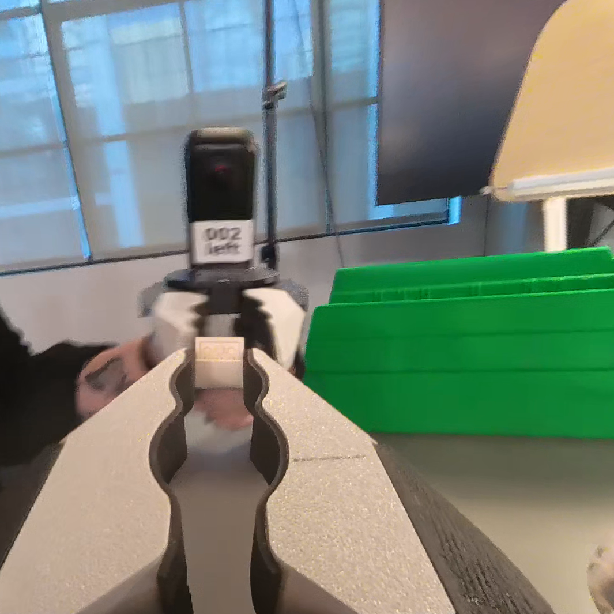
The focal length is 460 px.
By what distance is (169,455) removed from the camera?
9.3cm

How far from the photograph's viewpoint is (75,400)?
13.99 inches

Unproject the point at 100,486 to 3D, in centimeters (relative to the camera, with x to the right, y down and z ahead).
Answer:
(-3.8, 3.3, 7.5)

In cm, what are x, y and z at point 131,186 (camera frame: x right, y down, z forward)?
(-108.7, -71.6, 286.4)

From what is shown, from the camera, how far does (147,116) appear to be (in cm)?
281.8

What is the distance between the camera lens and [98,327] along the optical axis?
2896 millimetres

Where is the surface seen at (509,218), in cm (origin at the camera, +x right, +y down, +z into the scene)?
(103.1, -42.2, 285.7)

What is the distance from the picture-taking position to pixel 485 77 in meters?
1.585

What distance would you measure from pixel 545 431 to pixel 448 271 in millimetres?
216

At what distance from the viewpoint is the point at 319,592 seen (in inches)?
2.43

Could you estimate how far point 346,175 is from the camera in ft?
9.934

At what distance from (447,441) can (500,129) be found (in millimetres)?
1471

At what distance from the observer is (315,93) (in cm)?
292.2

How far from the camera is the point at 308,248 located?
9.849ft

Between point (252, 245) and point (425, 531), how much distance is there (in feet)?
0.880
